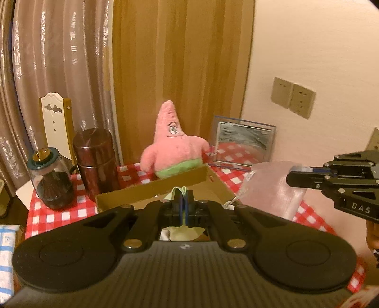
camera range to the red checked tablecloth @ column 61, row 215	38.5 cm.
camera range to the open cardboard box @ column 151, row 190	47.2 cm.
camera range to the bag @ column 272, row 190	19.1 cm.
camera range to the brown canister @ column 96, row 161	39.1 cm.
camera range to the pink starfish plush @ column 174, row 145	49.5 cm.
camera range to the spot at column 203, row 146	58.1 cm.
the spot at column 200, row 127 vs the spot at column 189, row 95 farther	The spot at column 200, row 127.
